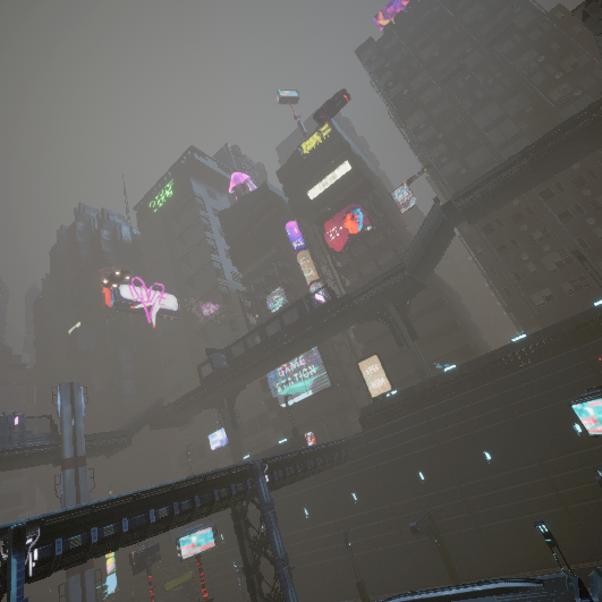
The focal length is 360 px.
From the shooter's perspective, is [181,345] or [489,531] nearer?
[489,531]

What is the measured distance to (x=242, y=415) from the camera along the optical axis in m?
61.4

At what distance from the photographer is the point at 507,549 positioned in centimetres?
2609

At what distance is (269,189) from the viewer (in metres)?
61.1

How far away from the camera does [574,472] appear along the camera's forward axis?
80.9 feet

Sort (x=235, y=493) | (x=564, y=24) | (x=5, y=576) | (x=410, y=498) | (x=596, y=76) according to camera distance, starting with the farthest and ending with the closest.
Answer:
1. (x=564, y=24)
2. (x=596, y=76)
3. (x=410, y=498)
4. (x=235, y=493)
5. (x=5, y=576)

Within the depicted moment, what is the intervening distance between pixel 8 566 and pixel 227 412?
117 feet

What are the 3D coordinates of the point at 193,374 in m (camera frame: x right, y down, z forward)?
(-21.15, 14.34, 70.24)

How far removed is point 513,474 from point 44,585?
75.5m

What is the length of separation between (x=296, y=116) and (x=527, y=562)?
63.4 metres

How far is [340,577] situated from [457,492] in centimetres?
1358

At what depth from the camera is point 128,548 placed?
48.9 meters

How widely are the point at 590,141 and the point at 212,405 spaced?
49.1 metres

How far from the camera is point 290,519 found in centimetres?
3609

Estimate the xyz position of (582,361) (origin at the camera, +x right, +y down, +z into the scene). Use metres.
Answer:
(19.36, 4.14, 25.59)

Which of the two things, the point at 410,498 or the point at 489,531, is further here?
the point at 410,498

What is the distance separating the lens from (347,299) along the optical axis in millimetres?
36818

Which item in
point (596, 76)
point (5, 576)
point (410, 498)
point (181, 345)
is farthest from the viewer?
point (181, 345)

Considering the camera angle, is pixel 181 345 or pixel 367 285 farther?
pixel 181 345

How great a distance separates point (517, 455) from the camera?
26716mm

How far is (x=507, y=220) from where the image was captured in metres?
38.7

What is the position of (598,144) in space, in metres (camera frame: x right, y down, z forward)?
(24.77, -13.09, 30.93)

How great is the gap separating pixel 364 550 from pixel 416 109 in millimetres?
49564
